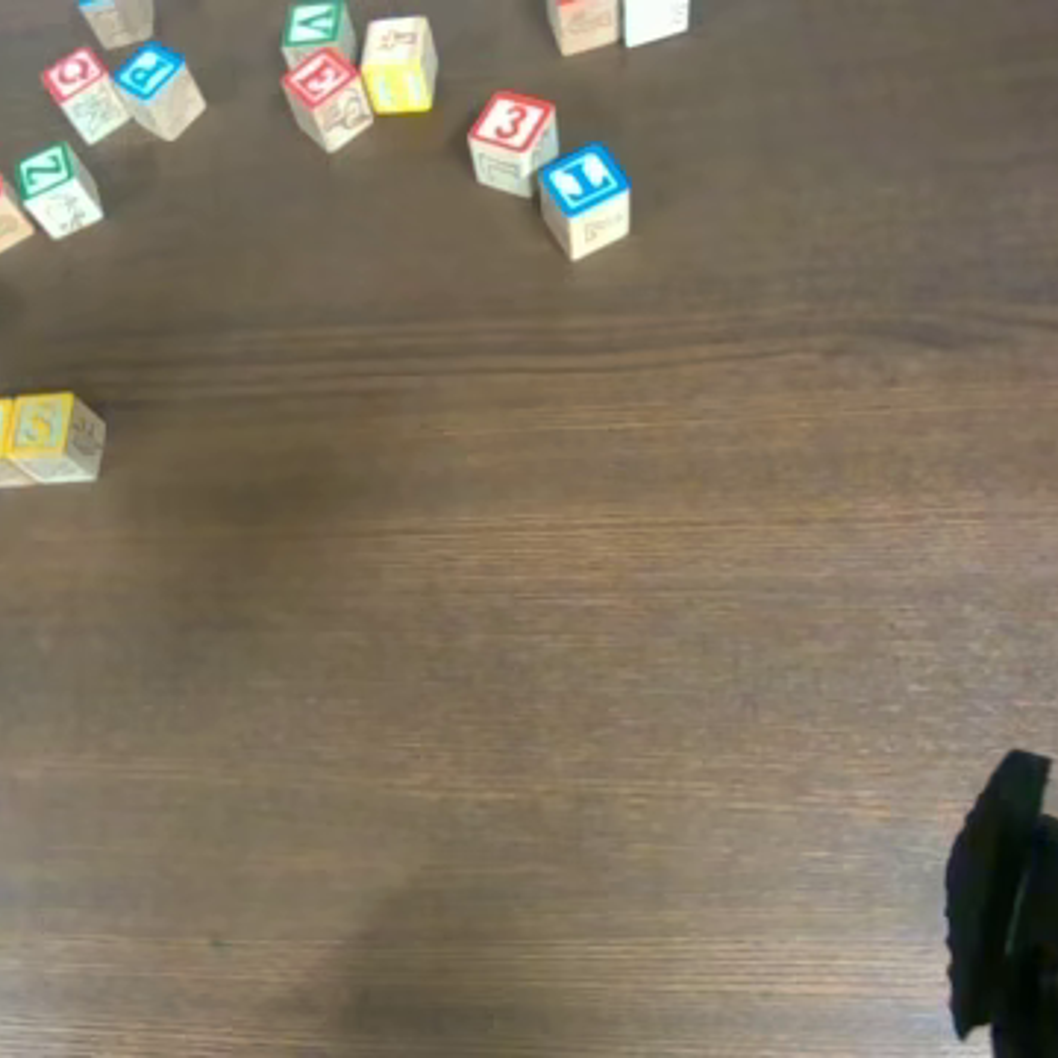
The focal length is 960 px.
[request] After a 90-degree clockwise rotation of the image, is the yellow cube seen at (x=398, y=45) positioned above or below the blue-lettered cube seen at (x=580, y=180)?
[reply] above
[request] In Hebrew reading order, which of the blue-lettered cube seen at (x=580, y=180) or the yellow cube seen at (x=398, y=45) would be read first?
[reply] the blue-lettered cube
